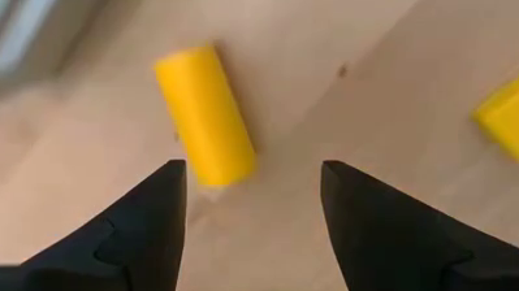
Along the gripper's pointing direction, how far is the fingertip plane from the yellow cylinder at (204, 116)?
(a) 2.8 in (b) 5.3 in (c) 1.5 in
(a) 2.8 in

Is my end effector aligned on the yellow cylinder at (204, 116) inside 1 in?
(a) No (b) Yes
(b) Yes

